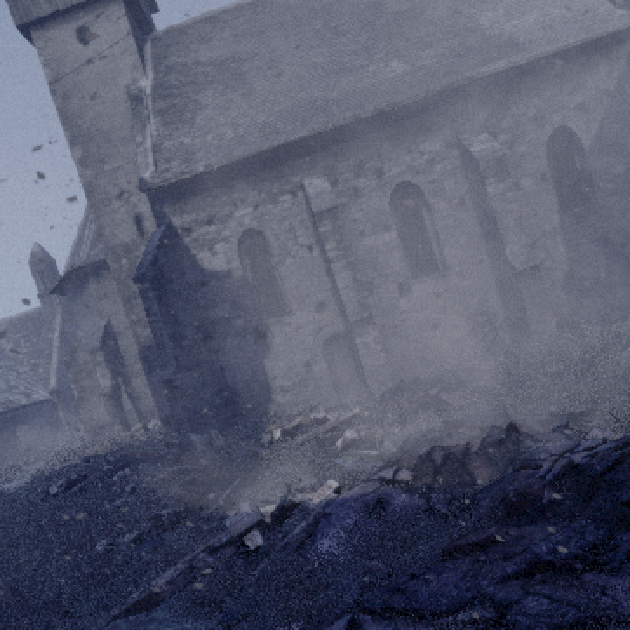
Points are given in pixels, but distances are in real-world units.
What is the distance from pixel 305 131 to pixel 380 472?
1125 cm

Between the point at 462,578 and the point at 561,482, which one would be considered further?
the point at 561,482

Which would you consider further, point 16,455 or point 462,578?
point 16,455

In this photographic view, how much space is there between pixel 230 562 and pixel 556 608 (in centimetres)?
322

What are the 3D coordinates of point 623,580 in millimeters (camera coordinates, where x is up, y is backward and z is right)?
(-1553, -3140, 1792)

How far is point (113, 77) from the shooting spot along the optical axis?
18448mm

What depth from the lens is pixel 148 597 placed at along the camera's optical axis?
5362 millimetres

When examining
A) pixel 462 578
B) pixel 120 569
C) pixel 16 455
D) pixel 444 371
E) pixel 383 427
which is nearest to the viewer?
pixel 462 578

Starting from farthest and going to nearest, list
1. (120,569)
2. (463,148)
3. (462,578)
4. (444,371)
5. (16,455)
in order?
(16,455)
(463,148)
(444,371)
(120,569)
(462,578)

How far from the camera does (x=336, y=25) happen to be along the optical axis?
1838 cm

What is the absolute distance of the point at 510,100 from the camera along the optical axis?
1601 cm

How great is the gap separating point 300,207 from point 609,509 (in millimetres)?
12969

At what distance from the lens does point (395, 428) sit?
9.78 m

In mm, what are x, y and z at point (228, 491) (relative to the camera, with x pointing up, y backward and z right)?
(-2610, -7809, -1270)

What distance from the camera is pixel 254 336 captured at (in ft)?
51.7

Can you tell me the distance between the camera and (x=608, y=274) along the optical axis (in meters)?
15.9

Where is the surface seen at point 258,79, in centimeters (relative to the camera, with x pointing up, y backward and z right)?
(676, -1755, -173)

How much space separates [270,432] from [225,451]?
1063 millimetres

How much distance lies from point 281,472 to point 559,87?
1330cm

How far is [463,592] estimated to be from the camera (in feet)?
11.6

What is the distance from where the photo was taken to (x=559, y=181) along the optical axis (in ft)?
53.5

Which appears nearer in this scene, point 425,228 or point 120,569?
point 120,569

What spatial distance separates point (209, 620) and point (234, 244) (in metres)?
12.0
